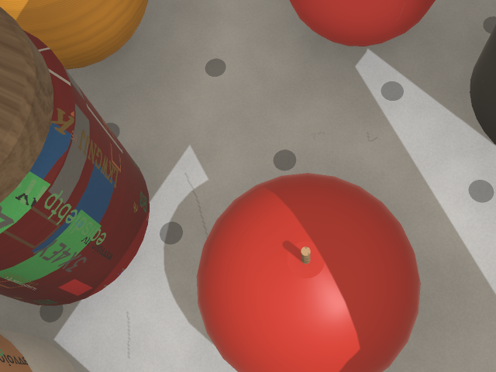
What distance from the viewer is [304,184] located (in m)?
0.176

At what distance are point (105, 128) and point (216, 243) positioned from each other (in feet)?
0.193

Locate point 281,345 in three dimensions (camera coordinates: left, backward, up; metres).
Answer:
(-0.010, -0.158, -0.045)

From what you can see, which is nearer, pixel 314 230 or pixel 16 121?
pixel 16 121

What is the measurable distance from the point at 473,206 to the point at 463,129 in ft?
0.116

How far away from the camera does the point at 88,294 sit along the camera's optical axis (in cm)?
22.3

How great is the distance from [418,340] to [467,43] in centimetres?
13.7

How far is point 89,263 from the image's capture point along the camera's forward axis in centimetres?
20.0

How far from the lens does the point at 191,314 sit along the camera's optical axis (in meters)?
0.226

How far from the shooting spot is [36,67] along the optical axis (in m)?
0.147

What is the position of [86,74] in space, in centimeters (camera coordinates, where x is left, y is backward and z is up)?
(7.9, -27.1, 5.4)

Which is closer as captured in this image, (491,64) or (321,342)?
(321,342)

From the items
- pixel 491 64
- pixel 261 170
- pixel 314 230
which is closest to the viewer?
pixel 314 230

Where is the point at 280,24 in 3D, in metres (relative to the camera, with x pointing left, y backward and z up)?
(-0.016, -0.270, 0.078)

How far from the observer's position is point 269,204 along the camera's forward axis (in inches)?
6.74

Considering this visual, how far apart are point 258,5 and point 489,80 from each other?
0.116 m

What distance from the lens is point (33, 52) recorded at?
0.149 metres

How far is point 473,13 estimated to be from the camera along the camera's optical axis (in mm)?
262

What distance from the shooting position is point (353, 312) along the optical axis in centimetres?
15.6

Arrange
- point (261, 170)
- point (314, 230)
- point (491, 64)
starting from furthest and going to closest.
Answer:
point (261, 170), point (491, 64), point (314, 230)
